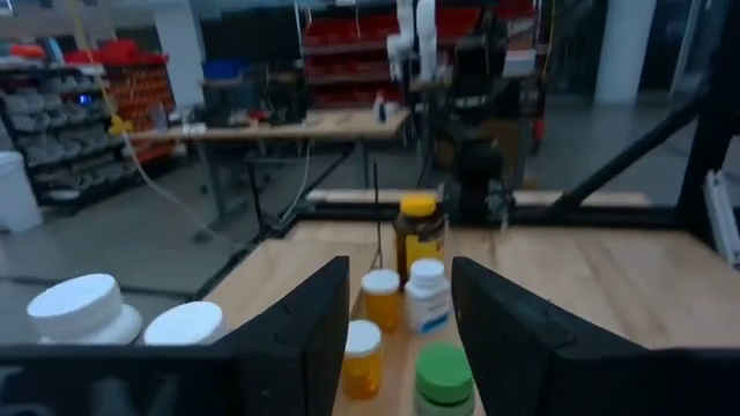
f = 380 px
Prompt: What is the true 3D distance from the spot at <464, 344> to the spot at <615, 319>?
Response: 0.46 meters.

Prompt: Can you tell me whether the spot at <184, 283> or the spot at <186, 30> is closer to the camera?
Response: The spot at <184, 283>.

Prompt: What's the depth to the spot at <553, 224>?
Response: 0.69 meters.

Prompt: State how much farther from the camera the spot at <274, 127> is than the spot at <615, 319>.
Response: 1.95 meters.

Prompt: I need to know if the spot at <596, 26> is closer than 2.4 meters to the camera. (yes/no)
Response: No.

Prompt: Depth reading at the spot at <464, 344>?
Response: 0.10 meters.

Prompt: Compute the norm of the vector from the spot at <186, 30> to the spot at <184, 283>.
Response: 3.71 meters.

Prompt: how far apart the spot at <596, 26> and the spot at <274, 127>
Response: 4.26 meters.

